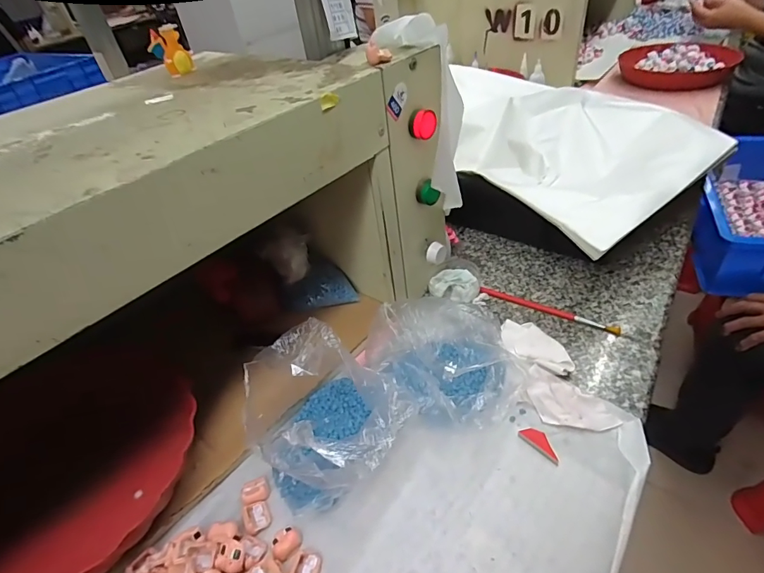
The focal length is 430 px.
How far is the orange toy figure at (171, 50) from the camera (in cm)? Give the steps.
Opposite edges: (158, 27), (184, 75)
Physical size ≈ 5.4 cm
Size in pixels = sqrt((184 - 158)^2 + (75 - 27)^2) = 55 px
Distance = focal length * physical size / size in pixels = 430 * 5.4 / 55 = 42.2 cm
